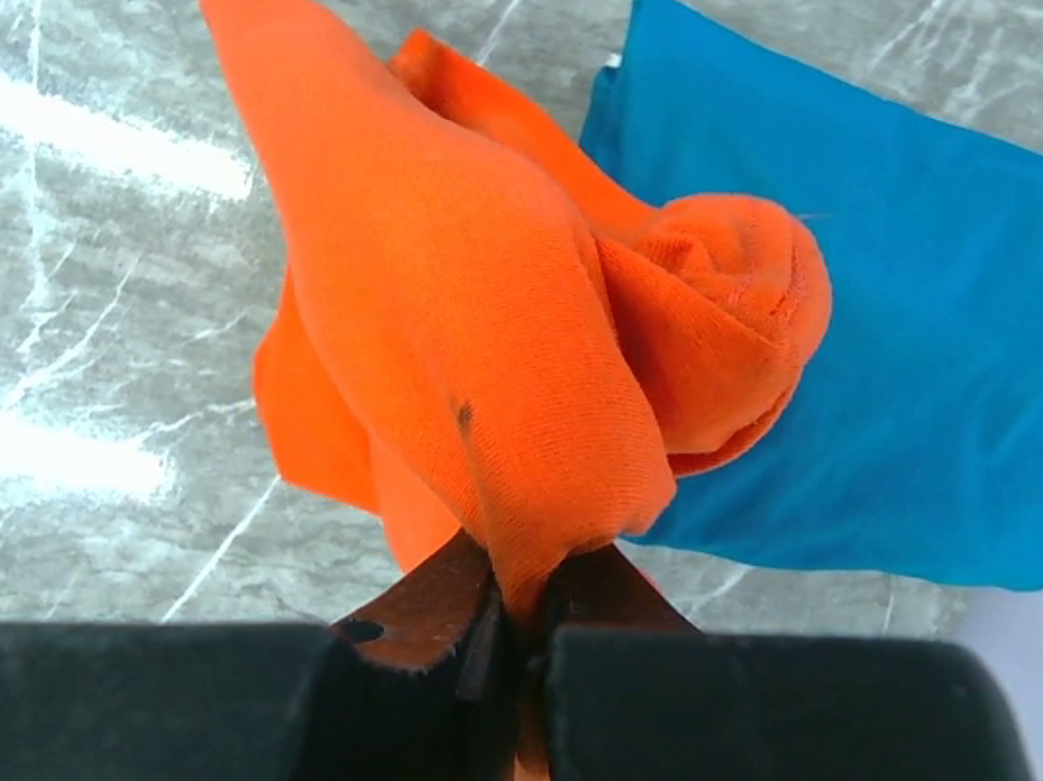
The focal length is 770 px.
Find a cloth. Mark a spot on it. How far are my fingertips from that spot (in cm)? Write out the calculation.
Where the fingertips would meet: at (542, 488), depth ≈ 14.9 cm
Cloth: at (991, 262), depth ≈ 33.2 cm
Forward = object depth - fingertip depth = 33.2 - 14.9 = 18.3 cm
Right of the fingertips ≈ 19.0 cm
Down from the fingertips ≈ -7.6 cm
Distance = √(forward² + right² + down²) = √(18.3² + 19.0² + (-7.6)²) = 27.5 cm
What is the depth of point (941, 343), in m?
0.337
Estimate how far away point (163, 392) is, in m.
0.330
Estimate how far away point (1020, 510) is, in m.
0.346
